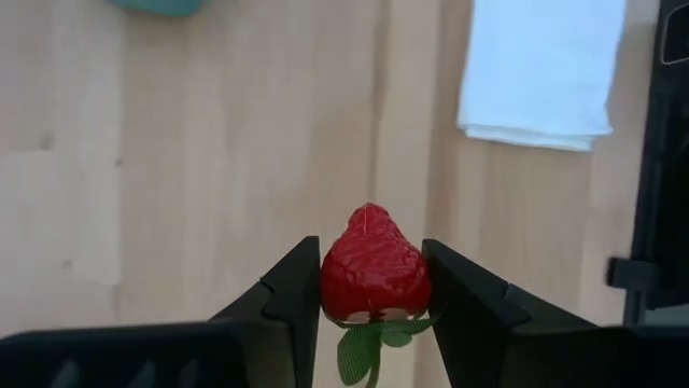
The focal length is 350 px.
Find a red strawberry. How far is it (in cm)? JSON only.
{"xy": [374, 271], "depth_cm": 8.7}
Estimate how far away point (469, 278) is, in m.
0.078
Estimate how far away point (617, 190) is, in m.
0.291
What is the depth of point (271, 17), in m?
0.259
